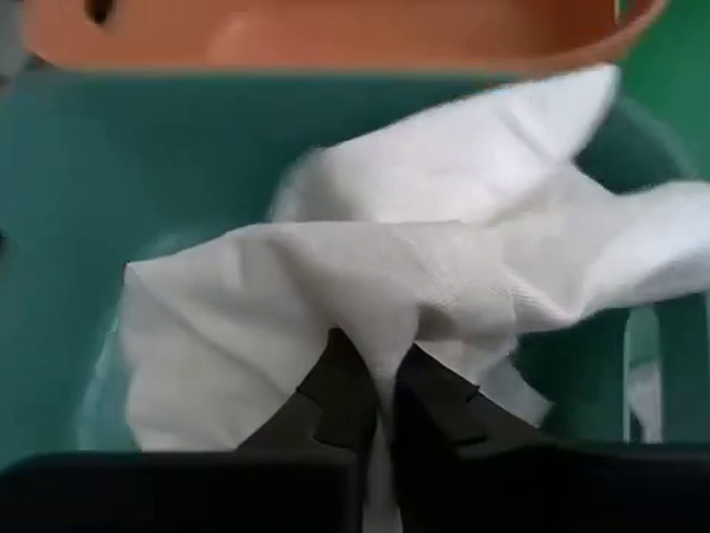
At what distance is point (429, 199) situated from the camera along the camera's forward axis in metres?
0.117

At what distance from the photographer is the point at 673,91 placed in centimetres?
28.5

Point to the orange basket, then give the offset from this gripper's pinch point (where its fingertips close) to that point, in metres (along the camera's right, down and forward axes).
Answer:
[335, 31], offset (-0.019, -0.185, 0.229)

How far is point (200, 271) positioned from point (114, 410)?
0.541 feet

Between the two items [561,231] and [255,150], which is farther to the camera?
[255,150]

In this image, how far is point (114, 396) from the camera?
9.49 inches

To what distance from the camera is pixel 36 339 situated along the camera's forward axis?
8.65 inches

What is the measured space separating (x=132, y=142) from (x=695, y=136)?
0.297 m

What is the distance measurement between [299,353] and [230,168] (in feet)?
0.504

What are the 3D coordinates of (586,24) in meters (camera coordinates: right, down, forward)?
(0.131, -0.137, 0.278)

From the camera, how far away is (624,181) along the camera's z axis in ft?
0.547

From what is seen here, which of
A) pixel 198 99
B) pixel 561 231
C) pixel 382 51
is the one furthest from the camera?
pixel 382 51

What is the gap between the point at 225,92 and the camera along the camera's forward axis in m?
0.195

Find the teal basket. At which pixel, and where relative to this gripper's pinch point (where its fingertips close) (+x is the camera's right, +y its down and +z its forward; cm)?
(25, 209), offset (-15.3, -4.5, 9.8)

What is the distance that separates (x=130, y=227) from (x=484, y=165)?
0.687ft

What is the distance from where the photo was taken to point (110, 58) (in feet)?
0.859

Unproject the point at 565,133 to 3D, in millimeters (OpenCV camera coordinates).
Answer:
(56, -35, 130)

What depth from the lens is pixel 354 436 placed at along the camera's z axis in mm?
61

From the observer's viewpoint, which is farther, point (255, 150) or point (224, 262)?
point (255, 150)
